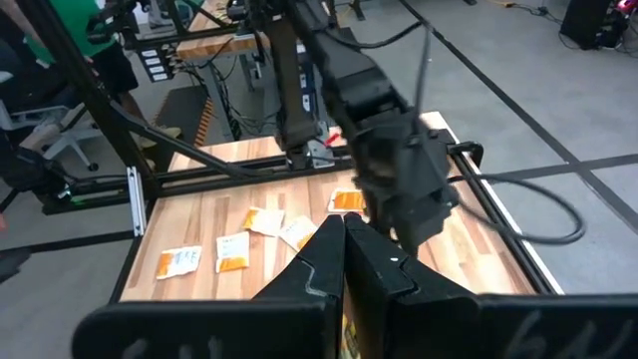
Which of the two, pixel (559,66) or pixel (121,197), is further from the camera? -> Pixel (559,66).
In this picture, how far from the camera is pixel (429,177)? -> 0.32m.
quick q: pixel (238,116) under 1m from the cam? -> No.
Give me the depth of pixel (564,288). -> 1.34m.
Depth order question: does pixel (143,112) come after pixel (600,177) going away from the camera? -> Yes.
